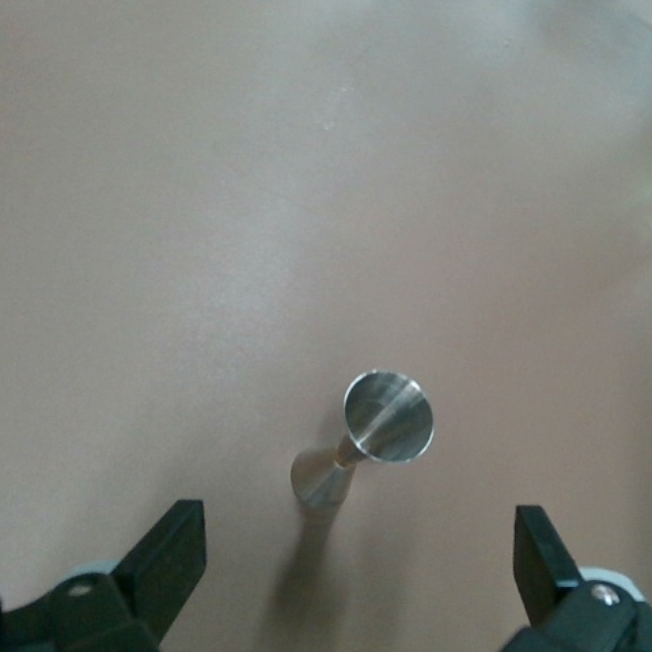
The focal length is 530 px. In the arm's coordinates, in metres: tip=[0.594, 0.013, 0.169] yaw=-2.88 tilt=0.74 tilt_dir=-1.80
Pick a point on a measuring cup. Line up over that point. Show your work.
Measuring cup: pixel (370, 448)
Going straight down, the gripper lands at: (259, 588)
Offset right in the image ≈ 0.030 m
Offset up in the image ≈ 0.053 m
Image right, in the arm's axes = (cos(yaw), sin(yaw)) = (cos(-2.88), sin(-2.88)) = (-0.966, -0.259)
Image up, in the arm's axes = (-sin(yaw), cos(yaw)) = (0.259, -0.966)
Move = offset right × image right + offset up × image up = 0.030 × (-0.966, -0.259) + 0.053 × (0.259, -0.966) = (-0.015, -0.059) m
New position = tip + move = (0.594, 0.013) + (-0.015, -0.059) = (0.579, -0.046) m
Length of the move = √((-0.015)² + (-0.059)²) = 0.061 m
Lined up before moving (within 0.02 m)? 0.061 ≥ 0.02, so no
